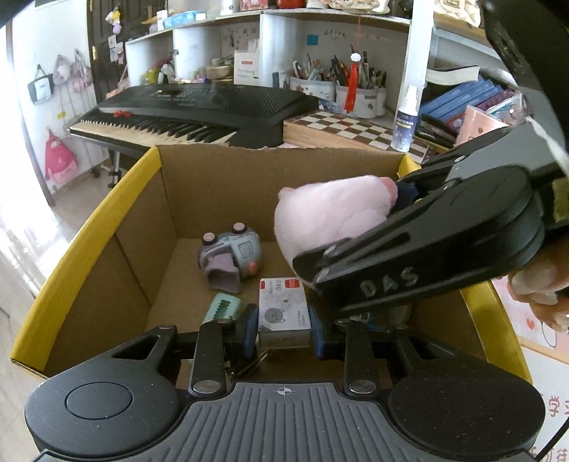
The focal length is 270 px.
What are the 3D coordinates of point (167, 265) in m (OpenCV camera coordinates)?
(-0.126, 0.022, 0.262)

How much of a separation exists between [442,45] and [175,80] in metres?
0.893

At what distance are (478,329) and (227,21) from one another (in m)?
1.024

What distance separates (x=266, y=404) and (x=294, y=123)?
0.498 meters

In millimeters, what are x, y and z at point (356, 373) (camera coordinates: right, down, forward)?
(19, 35, 65)

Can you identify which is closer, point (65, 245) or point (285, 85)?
point (285, 85)

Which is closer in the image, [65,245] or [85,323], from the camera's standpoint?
[85,323]

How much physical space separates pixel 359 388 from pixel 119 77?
2.097 m

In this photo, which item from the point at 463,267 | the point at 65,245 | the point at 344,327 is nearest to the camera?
the point at 463,267

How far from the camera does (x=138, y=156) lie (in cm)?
52.5

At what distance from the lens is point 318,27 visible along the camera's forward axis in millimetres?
655

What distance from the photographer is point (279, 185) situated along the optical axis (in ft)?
0.794

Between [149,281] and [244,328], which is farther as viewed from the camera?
[149,281]

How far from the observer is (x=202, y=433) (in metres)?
0.043

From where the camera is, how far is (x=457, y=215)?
70 millimetres

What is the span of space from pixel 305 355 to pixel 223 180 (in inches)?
6.78

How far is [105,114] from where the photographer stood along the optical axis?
0.713 meters

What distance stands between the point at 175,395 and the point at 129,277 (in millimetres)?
165

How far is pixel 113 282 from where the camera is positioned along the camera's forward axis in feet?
0.527

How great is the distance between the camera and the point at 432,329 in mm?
161

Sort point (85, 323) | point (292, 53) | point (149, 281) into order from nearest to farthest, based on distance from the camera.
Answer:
point (85, 323), point (149, 281), point (292, 53)

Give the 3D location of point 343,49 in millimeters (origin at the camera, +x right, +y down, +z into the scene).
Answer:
(182, -620, 663)

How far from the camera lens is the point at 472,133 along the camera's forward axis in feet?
1.052
